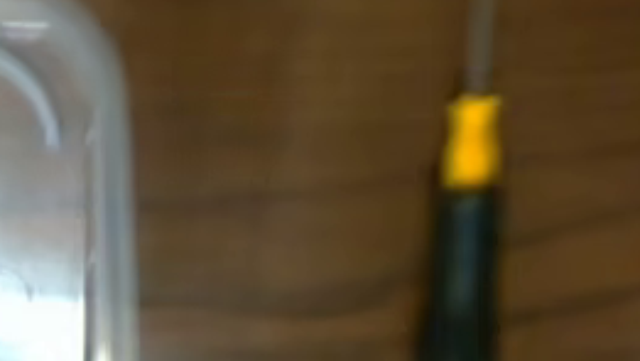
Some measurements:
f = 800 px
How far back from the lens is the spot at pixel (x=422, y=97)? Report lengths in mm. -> 230
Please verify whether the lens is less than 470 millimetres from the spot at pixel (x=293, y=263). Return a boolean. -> True
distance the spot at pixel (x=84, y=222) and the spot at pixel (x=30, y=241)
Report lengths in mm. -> 17
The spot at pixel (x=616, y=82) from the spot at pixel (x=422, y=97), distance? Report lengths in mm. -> 53
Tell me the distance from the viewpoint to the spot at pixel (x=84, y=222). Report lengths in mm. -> 218
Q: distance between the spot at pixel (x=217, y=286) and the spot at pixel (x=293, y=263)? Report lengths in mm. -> 23
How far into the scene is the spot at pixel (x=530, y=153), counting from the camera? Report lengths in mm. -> 240
